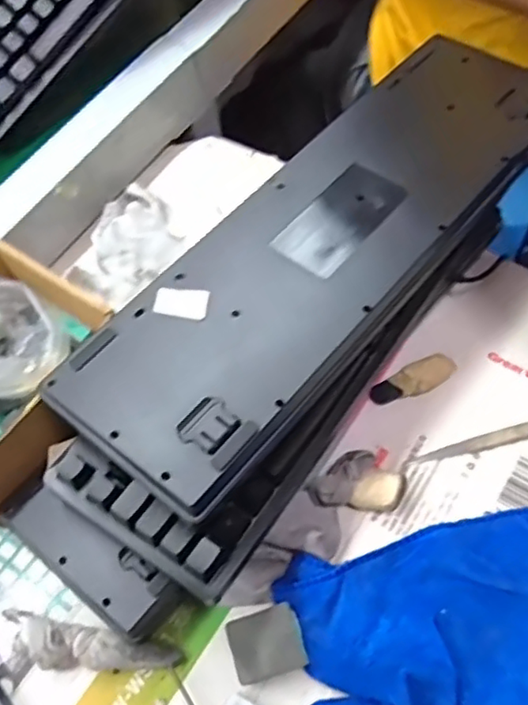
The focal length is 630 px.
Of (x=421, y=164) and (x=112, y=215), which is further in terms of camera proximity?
(x=112, y=215)

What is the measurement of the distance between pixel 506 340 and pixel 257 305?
0.222 metres

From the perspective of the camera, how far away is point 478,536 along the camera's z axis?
419 mm

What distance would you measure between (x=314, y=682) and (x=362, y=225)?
302mm

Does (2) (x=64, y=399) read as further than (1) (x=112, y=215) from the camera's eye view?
No

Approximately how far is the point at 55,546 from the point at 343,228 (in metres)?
0.282

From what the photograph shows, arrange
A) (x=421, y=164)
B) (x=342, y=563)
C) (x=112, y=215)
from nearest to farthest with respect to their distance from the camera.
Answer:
1. (x=342, y=563)
2. (x=421, y=164)
3. (x=112, y=215)

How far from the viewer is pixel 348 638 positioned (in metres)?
0.383

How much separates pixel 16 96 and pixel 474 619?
1.754 feet

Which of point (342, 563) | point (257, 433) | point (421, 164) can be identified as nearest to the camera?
point (257, 433)

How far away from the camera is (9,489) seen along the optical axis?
1.375ft

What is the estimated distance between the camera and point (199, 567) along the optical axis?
35.0 centimetres

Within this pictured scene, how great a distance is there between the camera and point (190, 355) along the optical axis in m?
0.387

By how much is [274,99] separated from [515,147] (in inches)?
27.71

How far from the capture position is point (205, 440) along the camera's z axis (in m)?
0.353

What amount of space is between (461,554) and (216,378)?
20.5 cm

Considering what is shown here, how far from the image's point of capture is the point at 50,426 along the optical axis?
0.416 metres

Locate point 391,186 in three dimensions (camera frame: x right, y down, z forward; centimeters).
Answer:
(9.1, -11.7, 46.0)

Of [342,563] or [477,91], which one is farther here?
[477,91]

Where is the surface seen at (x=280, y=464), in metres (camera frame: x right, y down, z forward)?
(0.010, 0.069, 0.380)

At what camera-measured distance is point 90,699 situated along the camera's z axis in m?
0.382

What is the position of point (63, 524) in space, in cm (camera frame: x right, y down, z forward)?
(-13.0, 11.2, 40.0)

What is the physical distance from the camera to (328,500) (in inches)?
16.68
